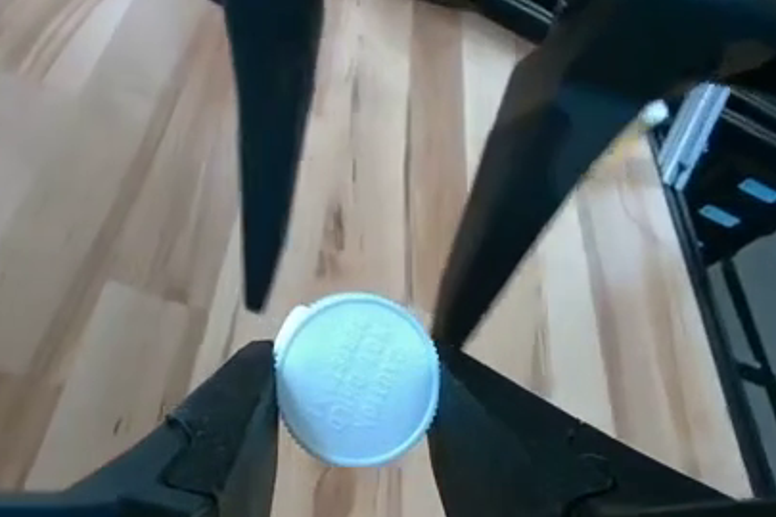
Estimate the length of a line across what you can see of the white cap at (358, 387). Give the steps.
Real span ≈ 2.5 cm
Edge pixels: (351, 293), (365, 466)
Span in the image = √((365 − 351)² + (466 − 293)²) = 174 px
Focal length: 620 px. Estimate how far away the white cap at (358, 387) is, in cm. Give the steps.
Distance = focal length × real span / span in the image = 620 × 2.5 / 174 = 8.9 cm
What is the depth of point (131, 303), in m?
0.249
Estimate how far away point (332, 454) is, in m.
0.090
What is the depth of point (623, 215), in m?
0.430
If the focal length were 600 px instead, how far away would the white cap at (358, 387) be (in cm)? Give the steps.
Distance = focal length × real span / span in the image = 600 × 2.5 / 174 = 8.6 cm
